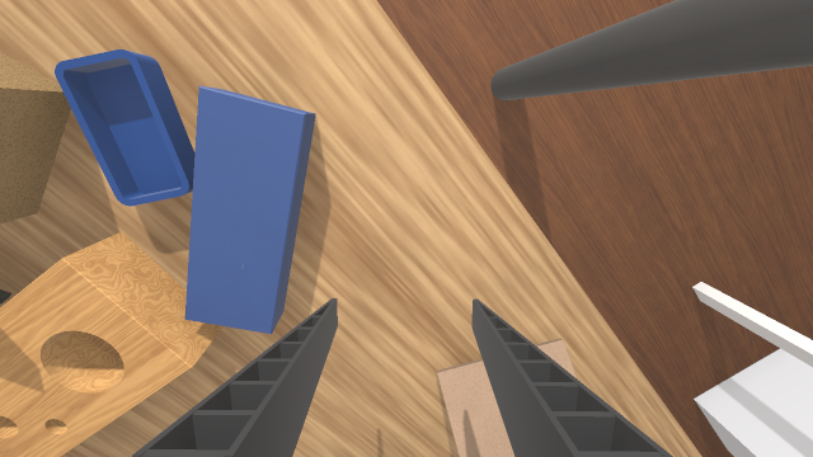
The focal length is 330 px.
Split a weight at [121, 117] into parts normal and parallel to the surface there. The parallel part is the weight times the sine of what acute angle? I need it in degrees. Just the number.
0
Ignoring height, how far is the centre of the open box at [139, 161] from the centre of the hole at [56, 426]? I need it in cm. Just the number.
19.1
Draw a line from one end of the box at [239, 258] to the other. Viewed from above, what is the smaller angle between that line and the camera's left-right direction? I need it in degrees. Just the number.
76
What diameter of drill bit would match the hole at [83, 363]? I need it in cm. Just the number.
4.5
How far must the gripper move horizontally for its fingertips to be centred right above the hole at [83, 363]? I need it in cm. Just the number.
19.5
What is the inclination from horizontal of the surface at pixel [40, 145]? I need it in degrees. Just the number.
90
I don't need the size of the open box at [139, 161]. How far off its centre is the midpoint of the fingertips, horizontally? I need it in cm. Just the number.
16.8
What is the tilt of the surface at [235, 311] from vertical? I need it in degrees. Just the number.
90
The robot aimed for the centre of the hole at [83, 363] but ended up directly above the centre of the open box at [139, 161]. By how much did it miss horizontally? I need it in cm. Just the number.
13.6
